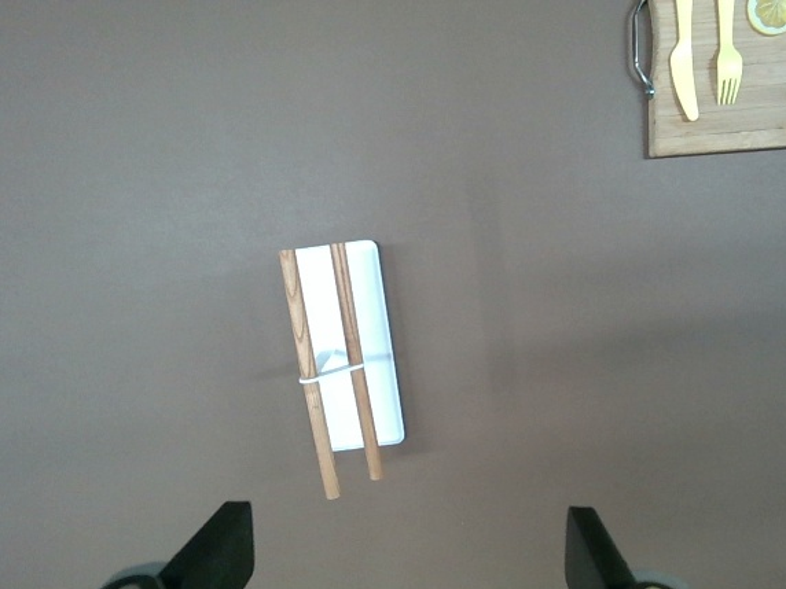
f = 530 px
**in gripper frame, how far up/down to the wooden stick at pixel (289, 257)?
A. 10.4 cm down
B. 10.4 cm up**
B

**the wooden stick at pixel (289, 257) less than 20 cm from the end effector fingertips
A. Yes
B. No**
B

